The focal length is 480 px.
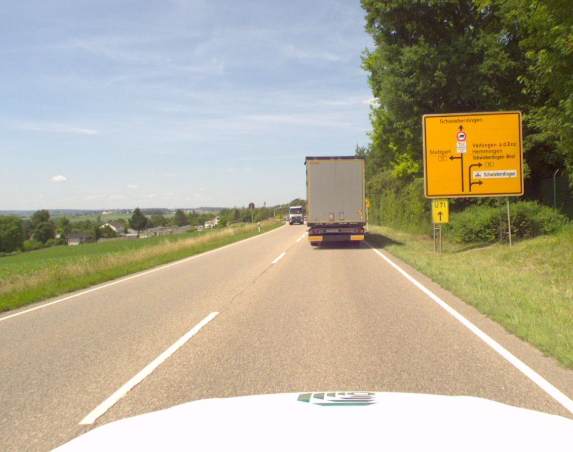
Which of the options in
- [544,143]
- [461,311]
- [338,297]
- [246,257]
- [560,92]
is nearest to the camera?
[461,311]

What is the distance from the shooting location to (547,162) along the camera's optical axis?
22.7 meters

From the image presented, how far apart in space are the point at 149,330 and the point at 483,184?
13.7 m

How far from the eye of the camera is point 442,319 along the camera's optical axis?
6708 millimetres

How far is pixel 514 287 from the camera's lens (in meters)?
8.68

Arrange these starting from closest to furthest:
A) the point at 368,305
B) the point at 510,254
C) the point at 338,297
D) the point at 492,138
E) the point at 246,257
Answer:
the point at 368,305 → the point at 338,297 → the point at 510,254 → the point at 492,138 → the point at 246,257

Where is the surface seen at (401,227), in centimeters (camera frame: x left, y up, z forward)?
(-879, -13, 3530)

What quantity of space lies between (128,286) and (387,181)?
36081mm

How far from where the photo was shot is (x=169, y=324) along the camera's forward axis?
6.99m

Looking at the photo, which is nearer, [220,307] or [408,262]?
[220,307]

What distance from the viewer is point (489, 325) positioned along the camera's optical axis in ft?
20.5

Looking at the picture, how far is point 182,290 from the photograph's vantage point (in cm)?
1060

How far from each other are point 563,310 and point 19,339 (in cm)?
766

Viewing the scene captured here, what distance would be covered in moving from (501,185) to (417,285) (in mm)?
8651

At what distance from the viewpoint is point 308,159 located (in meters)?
19.9

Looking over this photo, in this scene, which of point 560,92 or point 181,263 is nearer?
point 560,92

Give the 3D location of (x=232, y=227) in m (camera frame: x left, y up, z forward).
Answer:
(4.74, -0.10, 44.26)

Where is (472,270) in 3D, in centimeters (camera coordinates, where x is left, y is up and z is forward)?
(-455, -108, 1130)

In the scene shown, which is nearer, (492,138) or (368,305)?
(368,305)

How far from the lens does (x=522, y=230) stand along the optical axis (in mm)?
17484

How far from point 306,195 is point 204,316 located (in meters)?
12.7

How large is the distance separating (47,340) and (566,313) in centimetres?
700

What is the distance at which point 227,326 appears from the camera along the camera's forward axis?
6799 millimetres
